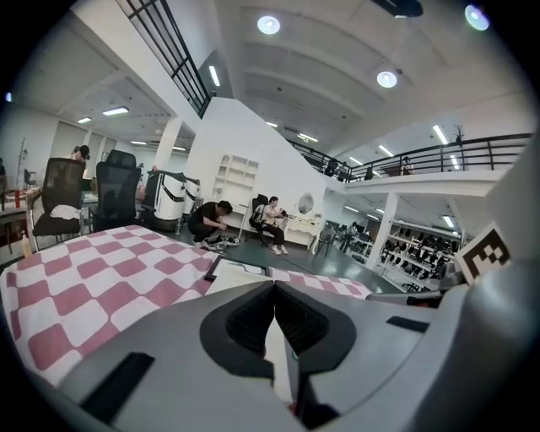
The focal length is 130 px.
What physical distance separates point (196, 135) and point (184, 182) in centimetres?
179.1

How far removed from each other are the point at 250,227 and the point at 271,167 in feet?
5.268

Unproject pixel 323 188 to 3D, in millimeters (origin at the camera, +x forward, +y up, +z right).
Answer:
(3477, 841, 1483)

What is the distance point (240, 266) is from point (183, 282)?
210mm

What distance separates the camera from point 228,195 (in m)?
3.005

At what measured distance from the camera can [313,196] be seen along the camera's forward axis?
343.2 centimetres

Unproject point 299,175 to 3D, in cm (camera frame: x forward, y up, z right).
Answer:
(327.2, 111.9, 74.7)

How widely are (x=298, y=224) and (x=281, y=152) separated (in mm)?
1897

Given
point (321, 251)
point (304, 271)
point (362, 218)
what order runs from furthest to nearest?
point (362, 218), point (321, 251), point (304, 271)

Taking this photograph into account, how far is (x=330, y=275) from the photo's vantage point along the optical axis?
2217 millimetres

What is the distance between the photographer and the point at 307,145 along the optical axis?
6.921 meters

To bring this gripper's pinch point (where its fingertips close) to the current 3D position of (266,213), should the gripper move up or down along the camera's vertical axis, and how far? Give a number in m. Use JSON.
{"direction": "up", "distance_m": 0.136}

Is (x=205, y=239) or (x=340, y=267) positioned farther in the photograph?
(x=340, y=267)

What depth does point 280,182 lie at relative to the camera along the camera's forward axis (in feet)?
10.466

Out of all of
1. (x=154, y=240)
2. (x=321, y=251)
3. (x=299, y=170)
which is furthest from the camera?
(x=321, y=251)

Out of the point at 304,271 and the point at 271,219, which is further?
the point at 271,219

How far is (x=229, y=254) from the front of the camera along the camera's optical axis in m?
1.922

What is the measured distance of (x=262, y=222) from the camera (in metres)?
2.724

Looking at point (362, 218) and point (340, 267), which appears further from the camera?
point (362, 218)

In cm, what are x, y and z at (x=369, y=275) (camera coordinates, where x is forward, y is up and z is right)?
(268.2, -150.5, 255.2)

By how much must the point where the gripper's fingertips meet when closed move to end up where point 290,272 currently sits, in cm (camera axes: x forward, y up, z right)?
(41.3, -18.1, 7.3)

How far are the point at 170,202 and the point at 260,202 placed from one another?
1827 mm

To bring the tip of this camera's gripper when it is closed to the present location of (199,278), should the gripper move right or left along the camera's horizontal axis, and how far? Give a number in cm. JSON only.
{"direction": "left", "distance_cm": 20.6}

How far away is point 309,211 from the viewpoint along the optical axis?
3454mm

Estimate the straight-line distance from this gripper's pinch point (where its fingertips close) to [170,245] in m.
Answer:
0.489

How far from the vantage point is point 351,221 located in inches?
229.84

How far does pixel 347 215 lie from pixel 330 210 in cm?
105.5
